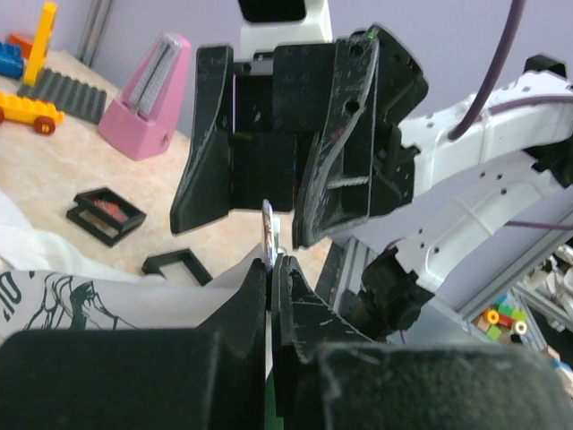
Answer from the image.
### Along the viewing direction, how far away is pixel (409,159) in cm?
Around 34.6 cm

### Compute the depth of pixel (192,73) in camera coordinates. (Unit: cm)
Around 83.3 cm

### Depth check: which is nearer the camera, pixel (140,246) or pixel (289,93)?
Pixel (289,93)

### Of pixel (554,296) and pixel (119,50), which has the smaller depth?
Pixel (119,50)

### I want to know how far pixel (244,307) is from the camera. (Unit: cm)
Around 9.4 cm

